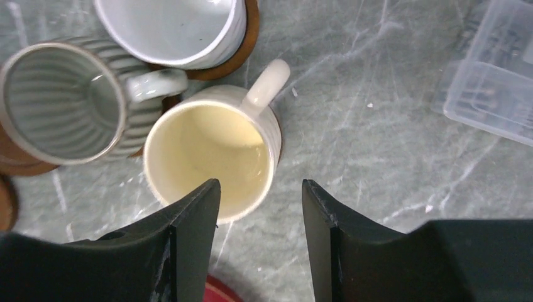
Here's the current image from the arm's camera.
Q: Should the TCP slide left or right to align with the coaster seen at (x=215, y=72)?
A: left
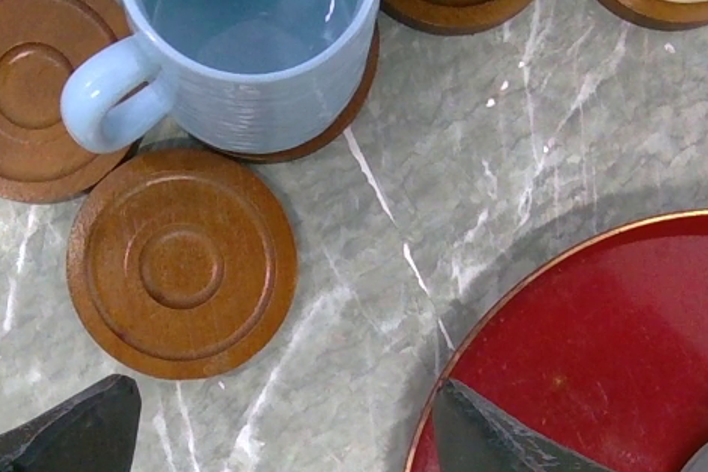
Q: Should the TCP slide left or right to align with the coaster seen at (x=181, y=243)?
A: left
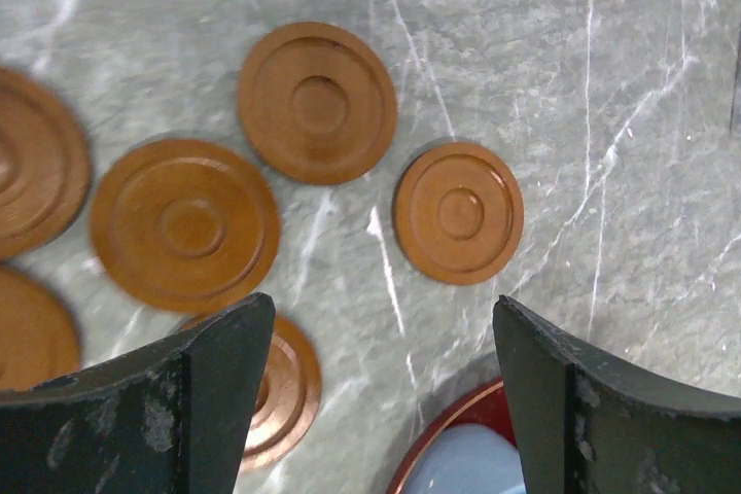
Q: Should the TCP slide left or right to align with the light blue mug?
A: right
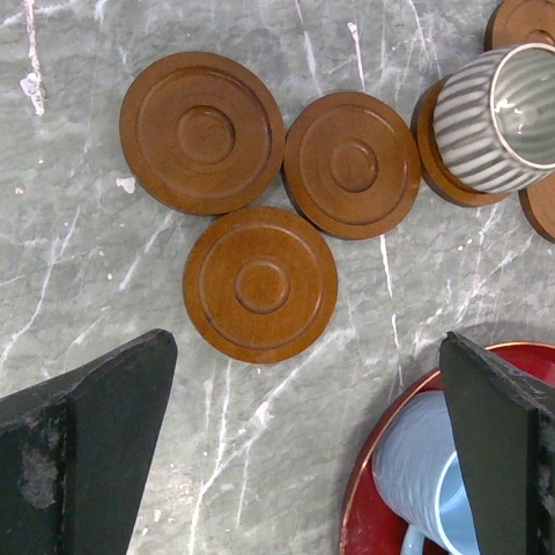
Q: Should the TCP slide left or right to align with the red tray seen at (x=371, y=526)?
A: right
